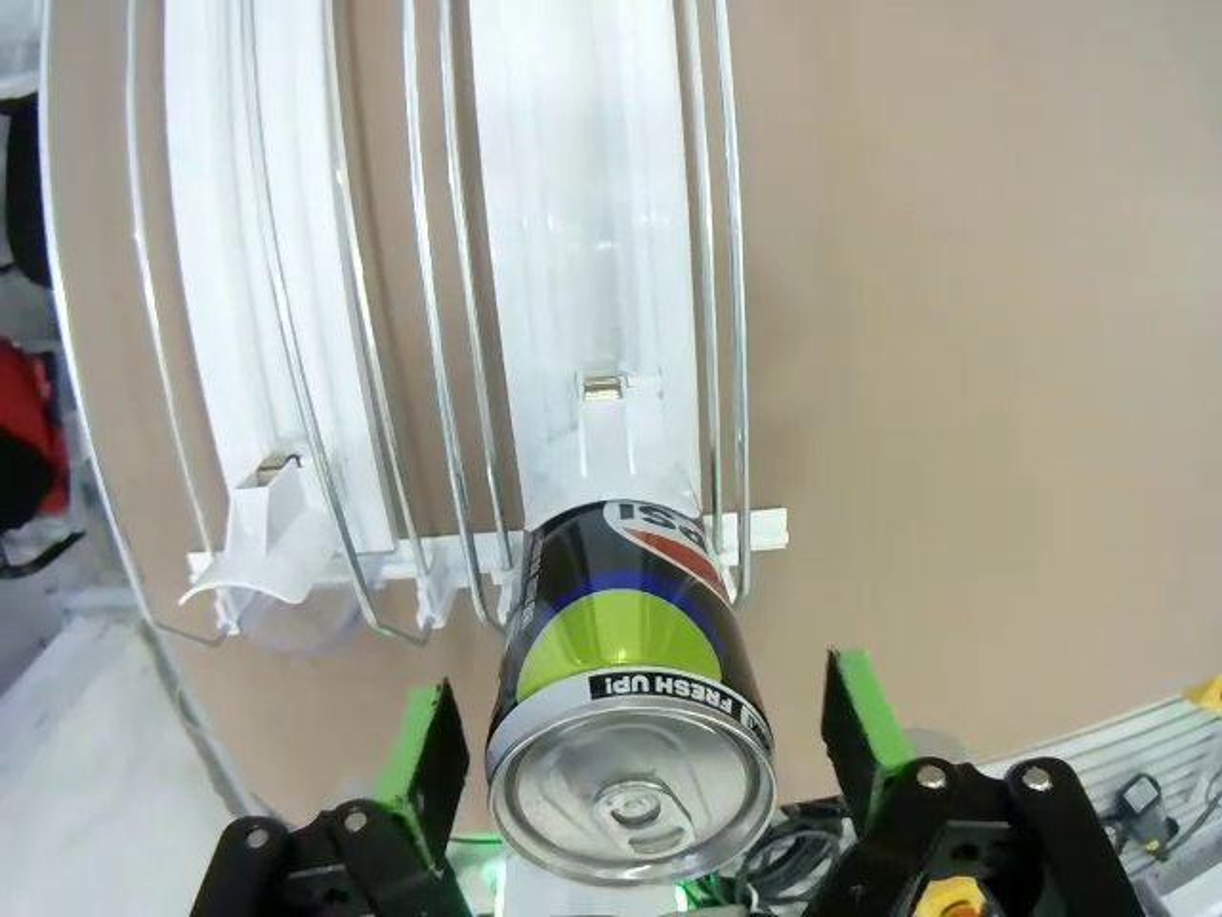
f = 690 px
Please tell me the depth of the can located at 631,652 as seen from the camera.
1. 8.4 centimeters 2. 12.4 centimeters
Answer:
2
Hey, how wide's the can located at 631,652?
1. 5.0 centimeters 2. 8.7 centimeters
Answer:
1
